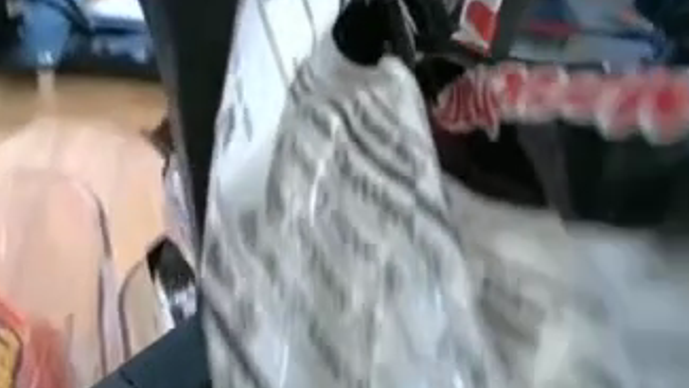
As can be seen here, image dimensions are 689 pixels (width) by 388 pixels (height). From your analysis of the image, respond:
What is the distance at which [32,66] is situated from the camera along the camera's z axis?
1.556 ft

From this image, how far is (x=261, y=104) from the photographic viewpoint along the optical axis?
0.246 ft

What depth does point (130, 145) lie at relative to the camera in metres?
0.455

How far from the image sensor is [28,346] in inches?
11.12

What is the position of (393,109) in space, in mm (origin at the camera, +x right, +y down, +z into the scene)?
(5, -9, 70)

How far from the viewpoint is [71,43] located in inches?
19.21

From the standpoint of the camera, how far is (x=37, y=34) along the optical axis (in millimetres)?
485

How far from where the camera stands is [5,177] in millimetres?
409

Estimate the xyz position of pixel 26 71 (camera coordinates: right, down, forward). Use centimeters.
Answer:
(-22.9, -8.9, 47.9)

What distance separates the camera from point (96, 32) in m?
0.500

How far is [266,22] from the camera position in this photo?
79 mm

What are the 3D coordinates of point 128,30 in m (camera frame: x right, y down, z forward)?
(-0.165, -0.124, 0.511)
